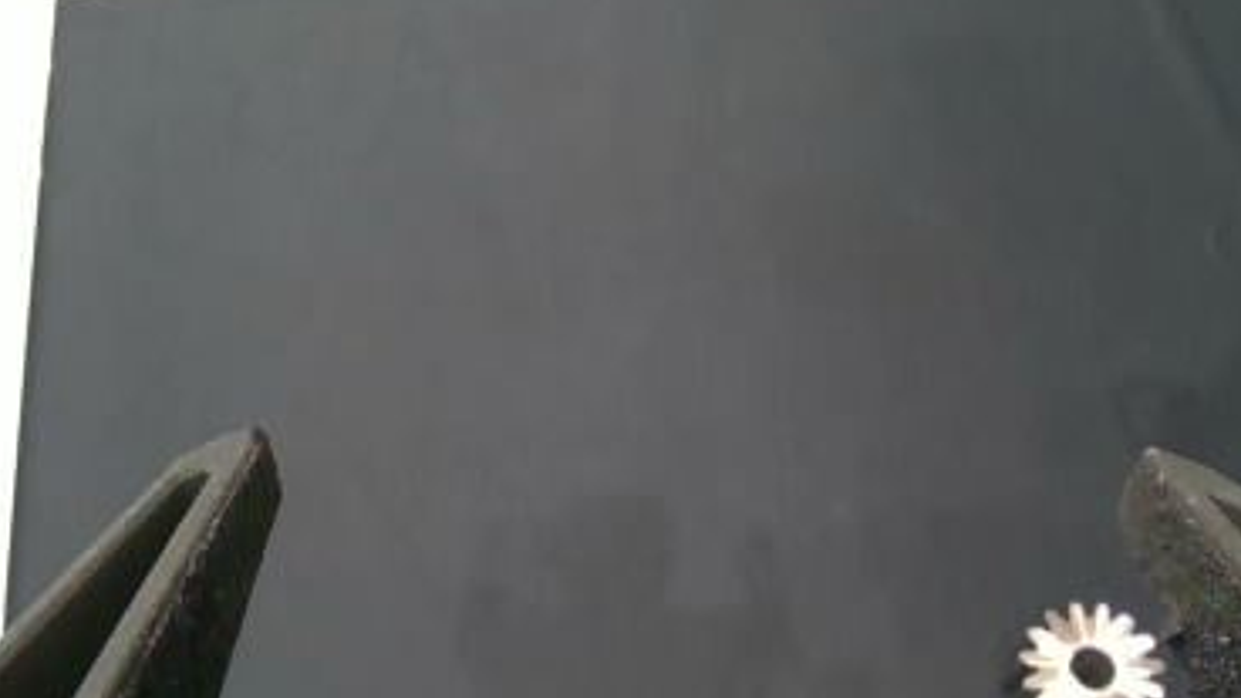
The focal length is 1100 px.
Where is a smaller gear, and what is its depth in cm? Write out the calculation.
Pixel: (1094, 665)
Edge pixels: (1030, 671), (1161, 671)
Apparent size = 1161 - 1030 = 131 px
Real size ~ 4.8 cm
Distance from the camera = focal length * real size / apparent size = 1100 * 4.8 / 131 = 40.3 cm
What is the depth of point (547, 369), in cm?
50.2
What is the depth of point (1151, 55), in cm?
55.4
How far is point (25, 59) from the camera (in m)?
0.613
